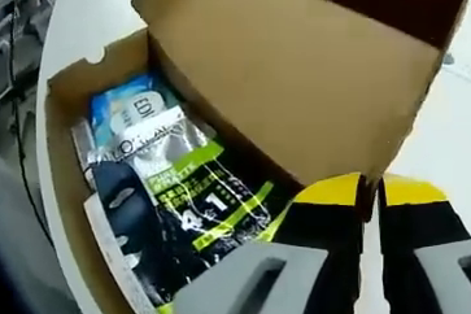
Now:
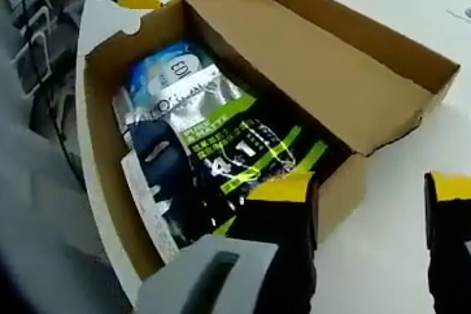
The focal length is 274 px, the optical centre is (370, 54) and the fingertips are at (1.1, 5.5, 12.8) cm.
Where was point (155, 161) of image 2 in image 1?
[119, 209]
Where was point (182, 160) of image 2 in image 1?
[149, 210]
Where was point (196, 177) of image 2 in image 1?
[165, 230]
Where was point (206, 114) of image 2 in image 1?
[173, 161]
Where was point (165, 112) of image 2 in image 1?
[128, 154]
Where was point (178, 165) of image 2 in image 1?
[145, 215]
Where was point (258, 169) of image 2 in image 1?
[231, 224]
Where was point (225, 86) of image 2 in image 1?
[191, 131]
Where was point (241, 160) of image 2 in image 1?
[213, 214]
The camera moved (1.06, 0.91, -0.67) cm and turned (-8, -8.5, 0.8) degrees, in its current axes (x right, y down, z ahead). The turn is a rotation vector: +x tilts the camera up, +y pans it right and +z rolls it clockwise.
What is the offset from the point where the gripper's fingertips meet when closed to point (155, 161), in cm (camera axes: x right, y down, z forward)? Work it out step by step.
Same point in image 1: (119, 209)
Lens distortion: too large to triangulate
Depth: about 14.0 cm
Right of the camera: about -15.5 cm
Down from the camera: about 7.7 cm
Offset = (right, down, depth) - fingertips = (-15.5, 7.7, 14.0) - (1.1, 5.5, 12.8) = (-16.6, 2.2, 1.2) cm
If I closed now, would that point be between the fingertips? no
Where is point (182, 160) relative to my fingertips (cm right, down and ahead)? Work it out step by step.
Same point in image 1: (149, 210)
Lens distortion: too large to triangulate
Depth: about 14.5 cm
Right of the camera: about -12.9 cm
Down from the camera: about 7.3 cm
Offset = (right, down, depth) - fingertips = (-12.9, 7.3, 14.5) - (1.1, 5.5, 12.8) = (-14.0, 1.8, 1.7) cm
If I closed now, would that point be between the fingertips? no
